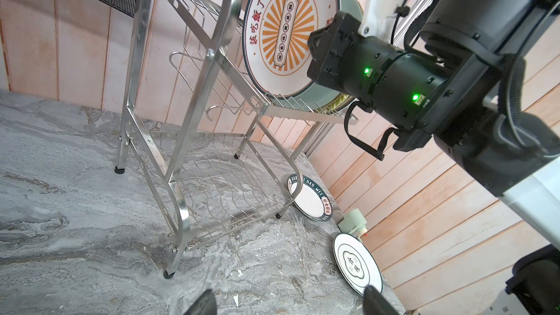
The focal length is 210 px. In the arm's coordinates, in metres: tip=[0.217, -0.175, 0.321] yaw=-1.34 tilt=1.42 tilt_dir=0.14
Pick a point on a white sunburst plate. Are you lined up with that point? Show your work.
White sunburst plate: at (284, 14)
Where the gripper would land if lowered vertically: below the image
Offset right in the image ~ -0.055 m
Offset up in the image ~ 0.356 m
Image right, in the arm's axes = (cos(yaw), sin(yaw)) = (cos(-1.34), sin(-1.34)) = (0.229, -0.973)
Image up, in the arm's axes = (-sin(yaw), cos(yaw)) = (0.973, 0.229)
Move = offset right * image right + offset up * image up = -0.055 * (0.229, -0.973) + 0.356 * (0.973, 0.229) = (0.334, 0.135) m
New position = tip + move = (0.217, -0.175) + (0.334, 0.135) = (0.551, -0.040) m
Length of the move = sqrt(0.334**2 + 0.135**2) = 0.360 m
Lined up (within 0.02 m)? 0.360 >= 0.02, so no
